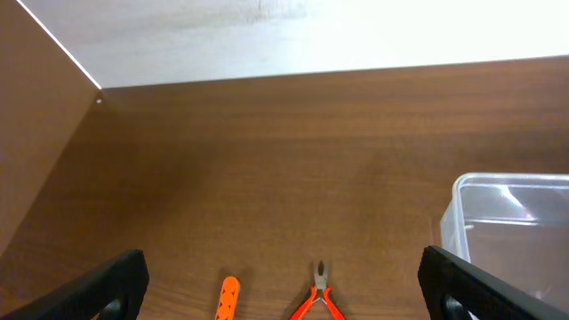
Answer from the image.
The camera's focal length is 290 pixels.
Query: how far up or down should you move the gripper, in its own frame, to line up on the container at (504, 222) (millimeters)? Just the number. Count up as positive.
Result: -149
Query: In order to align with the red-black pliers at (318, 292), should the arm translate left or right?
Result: right
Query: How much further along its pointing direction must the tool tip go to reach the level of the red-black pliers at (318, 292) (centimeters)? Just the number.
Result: 17.0
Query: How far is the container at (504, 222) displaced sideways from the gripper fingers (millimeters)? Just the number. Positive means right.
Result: 267
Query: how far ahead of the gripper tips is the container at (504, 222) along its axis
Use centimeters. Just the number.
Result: 21.0
